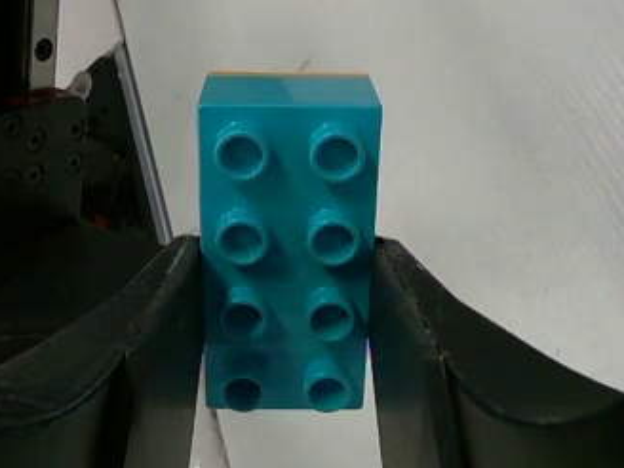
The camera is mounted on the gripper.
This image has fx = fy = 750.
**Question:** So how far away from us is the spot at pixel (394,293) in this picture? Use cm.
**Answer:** Depth: 11.3cm.

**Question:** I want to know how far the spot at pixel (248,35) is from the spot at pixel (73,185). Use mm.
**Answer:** 317mm

